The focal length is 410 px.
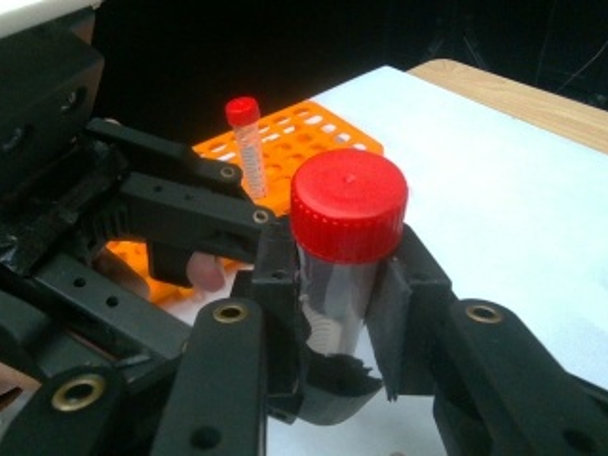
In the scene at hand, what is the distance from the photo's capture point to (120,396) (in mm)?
53

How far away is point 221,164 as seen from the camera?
0.152 metres

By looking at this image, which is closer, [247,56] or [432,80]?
[432,80]

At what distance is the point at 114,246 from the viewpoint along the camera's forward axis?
297mm

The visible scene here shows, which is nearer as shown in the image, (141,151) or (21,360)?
(21,360)

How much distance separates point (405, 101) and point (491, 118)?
98mm

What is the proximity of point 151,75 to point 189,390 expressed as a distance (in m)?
0.941

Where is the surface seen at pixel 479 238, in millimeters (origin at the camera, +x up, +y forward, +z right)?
(-8, 313, 131)

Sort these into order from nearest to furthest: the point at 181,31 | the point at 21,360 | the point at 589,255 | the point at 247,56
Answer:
the point at 21,360 → the point at 589,255 → the point at 181,31 → the point at 247,56

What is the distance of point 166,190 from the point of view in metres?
0.136

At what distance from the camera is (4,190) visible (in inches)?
4.36

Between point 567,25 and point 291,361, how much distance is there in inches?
61.38

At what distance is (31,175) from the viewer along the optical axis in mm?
118

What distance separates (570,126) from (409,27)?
1158 millimetres

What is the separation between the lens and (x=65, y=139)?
125 millimetres

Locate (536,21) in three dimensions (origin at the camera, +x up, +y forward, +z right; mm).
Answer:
(642, 1296, 723)

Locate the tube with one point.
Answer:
[348,204]

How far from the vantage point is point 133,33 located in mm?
805
